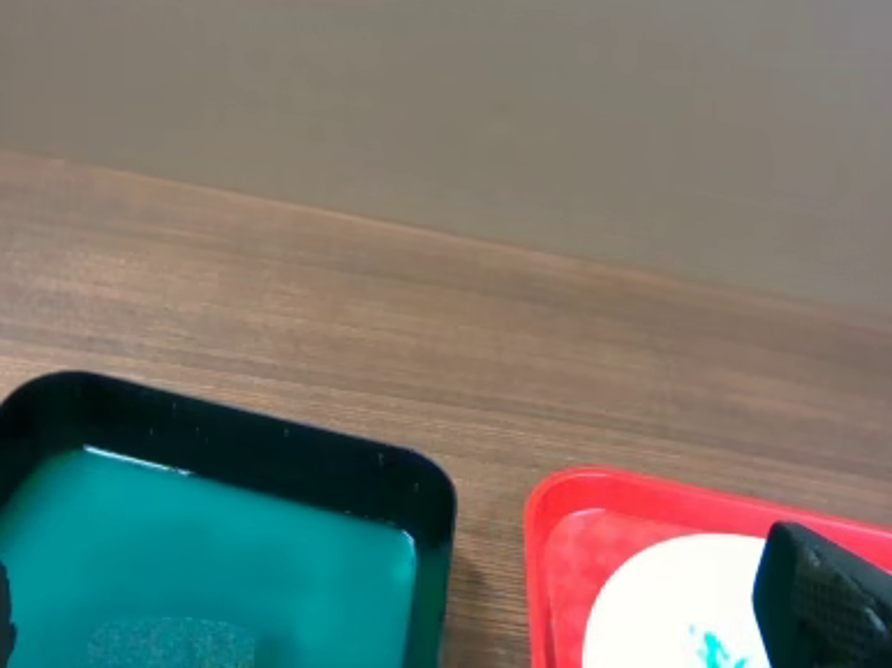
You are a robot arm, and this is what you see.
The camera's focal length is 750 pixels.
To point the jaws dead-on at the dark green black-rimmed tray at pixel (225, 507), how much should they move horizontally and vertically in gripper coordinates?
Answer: 6.9 centimeters to the left / 14.9 centimeters down
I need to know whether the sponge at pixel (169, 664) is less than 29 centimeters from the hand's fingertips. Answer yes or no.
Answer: Yes
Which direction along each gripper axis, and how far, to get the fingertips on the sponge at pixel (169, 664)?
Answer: 6.6 centimeters to the left / 12.7 centimeters down / 8.4 centimeters forward
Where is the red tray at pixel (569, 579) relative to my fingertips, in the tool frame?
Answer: 7.8 centimeters to the right / 17.6 centimeters down / 16.5 centimeters forward
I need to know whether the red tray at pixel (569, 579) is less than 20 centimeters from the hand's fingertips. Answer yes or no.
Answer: No
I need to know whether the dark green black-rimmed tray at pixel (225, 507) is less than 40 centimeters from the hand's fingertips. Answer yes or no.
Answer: Yes
